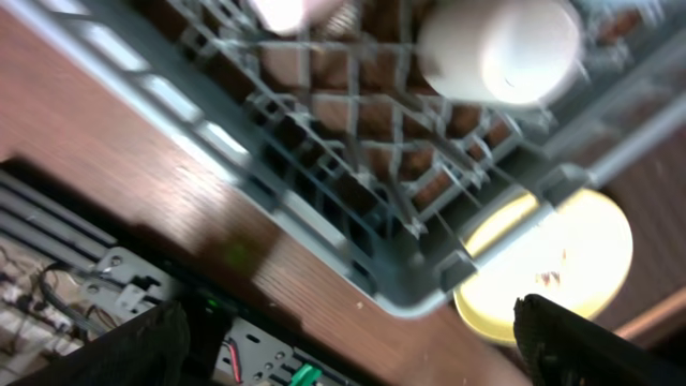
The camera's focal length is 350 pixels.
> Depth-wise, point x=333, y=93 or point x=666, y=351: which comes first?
point x=333, y=93
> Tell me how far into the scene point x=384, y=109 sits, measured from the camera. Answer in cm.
29.0
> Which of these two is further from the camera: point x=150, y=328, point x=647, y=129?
point x=647, y=129
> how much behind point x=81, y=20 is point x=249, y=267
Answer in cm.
16.2
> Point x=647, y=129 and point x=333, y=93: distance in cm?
21.2
